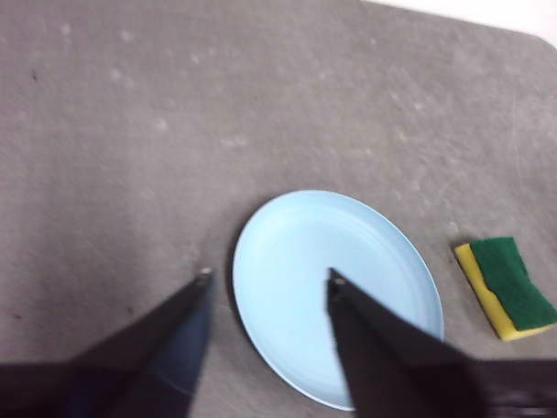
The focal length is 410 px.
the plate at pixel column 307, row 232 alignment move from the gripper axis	right 36 millimeters, then down 104 millimeters
